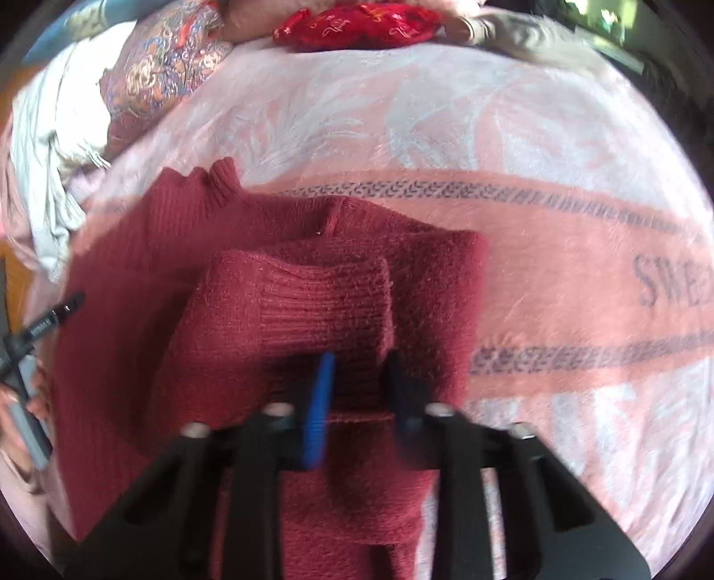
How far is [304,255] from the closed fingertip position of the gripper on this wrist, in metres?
0.064

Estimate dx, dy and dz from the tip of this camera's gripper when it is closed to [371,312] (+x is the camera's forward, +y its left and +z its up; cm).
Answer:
(-1.1, -0.5, 2.8)

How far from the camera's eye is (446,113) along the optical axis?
0.194 meters

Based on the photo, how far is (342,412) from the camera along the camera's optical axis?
112mm

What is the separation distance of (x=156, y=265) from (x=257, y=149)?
0.142 m

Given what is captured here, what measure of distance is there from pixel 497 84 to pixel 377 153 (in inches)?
7.17

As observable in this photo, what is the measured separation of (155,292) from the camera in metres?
0.162

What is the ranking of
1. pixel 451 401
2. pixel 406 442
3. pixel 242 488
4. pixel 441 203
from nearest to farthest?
pixel 242 488
pixel 406 442
pixel 451 401
pixel 441 203

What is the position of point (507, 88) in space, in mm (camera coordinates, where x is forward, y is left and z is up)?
(199, -159, 220)

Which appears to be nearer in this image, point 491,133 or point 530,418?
point 530,418

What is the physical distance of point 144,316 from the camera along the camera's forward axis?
0.157 m

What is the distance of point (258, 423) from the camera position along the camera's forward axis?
7.1cm

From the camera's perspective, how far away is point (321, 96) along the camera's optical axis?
23.7 centimetres

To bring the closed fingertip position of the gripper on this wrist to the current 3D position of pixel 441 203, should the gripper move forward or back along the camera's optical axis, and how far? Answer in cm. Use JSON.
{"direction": "forward", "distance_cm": 3.8}

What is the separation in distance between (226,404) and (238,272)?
6.3cm

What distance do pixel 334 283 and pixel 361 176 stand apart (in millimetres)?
101

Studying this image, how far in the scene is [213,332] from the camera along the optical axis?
11.3 centimetres

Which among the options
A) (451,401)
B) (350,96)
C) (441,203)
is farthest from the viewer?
(350,96)

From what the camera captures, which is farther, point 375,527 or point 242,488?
point 375,527

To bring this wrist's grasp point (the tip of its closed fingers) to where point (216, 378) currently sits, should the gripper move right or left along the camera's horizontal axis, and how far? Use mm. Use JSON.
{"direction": "left", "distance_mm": 67}

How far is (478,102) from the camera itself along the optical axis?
195 millimetres

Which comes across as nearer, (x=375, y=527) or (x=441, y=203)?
(x=375, y=527)

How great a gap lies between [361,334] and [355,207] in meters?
0.077

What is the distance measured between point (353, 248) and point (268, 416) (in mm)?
90

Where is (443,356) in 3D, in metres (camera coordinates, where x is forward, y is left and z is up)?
(0.113, -0.037, -0.027)

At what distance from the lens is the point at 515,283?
0.460 feet

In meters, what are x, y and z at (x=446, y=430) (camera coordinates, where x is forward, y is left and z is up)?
(0.069, -0.025, -0.039)
